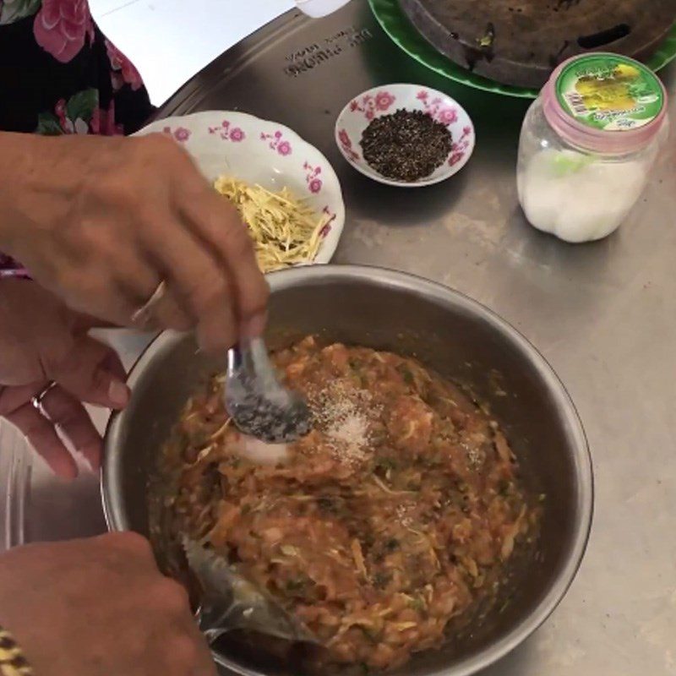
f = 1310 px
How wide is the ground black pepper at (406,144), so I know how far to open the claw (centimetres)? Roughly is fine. 7 centimetres.
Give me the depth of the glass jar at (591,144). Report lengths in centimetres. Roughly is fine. 85 centimetres.
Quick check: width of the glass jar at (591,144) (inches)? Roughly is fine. 4 inches.
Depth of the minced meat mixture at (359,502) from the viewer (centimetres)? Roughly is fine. 79 centimetres.
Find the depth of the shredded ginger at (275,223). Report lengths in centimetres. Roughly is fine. 93 centimetres.
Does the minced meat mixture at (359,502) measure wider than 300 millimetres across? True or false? False.
